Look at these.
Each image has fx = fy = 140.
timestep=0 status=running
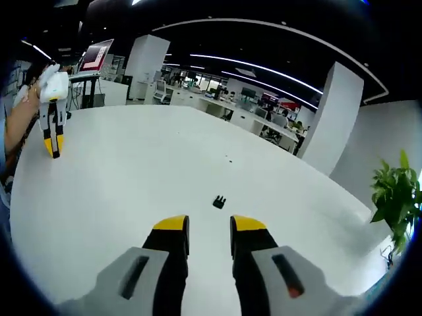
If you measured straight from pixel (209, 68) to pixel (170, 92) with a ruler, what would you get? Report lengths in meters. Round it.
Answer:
approximately 2.2 meters
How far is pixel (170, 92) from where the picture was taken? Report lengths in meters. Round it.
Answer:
approximately 3.0 meters
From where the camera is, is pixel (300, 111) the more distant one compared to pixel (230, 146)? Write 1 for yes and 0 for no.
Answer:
1
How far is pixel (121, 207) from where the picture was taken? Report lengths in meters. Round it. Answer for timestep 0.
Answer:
approximately 0.2 meters
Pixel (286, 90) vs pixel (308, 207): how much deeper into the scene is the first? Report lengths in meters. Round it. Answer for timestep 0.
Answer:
approximately 3.4 meters
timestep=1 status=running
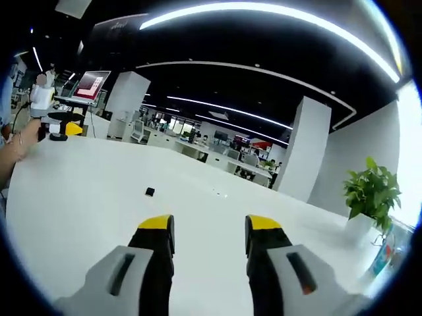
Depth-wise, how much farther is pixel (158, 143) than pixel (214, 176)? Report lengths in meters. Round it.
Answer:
approximately 2.0 meters
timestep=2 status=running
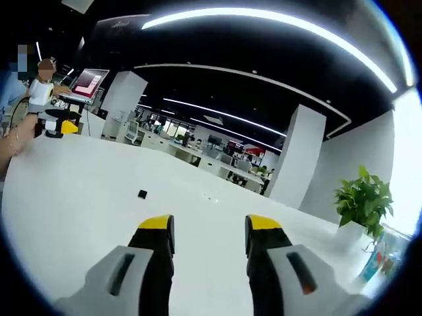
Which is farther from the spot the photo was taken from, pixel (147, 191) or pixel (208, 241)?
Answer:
pixel (147, 191)
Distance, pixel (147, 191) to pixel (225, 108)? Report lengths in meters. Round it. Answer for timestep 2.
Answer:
approximately 4.2 meters
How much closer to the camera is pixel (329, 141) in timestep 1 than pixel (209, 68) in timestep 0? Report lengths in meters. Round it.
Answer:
1.7 meters
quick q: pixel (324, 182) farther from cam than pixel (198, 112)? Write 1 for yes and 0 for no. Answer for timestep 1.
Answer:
0
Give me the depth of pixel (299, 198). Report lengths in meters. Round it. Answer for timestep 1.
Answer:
approximately 2.1 meters
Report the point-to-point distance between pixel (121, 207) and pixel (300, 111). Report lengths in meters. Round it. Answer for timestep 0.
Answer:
approximately 5.1 meters
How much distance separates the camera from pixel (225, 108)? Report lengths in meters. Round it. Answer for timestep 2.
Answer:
approximately 4.2 meters
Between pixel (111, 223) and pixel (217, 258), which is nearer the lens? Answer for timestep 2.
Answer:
pixel (111, 223)
